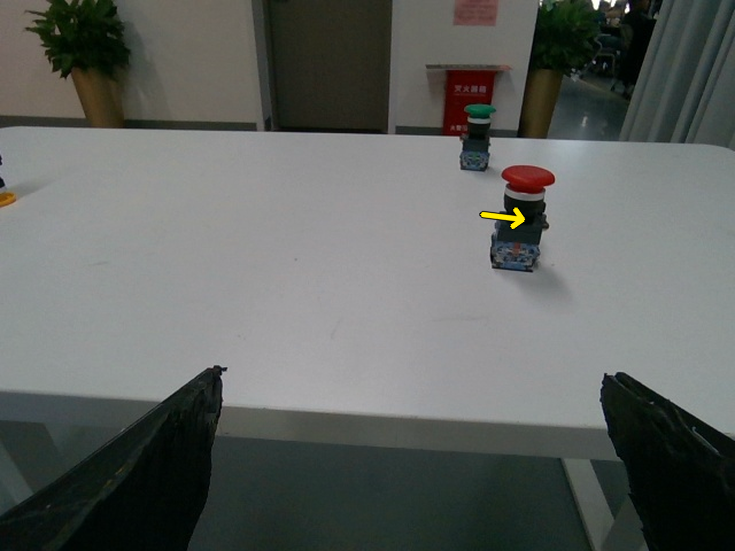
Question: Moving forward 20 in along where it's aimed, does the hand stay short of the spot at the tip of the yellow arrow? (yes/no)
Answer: no

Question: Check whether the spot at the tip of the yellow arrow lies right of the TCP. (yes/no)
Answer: yes

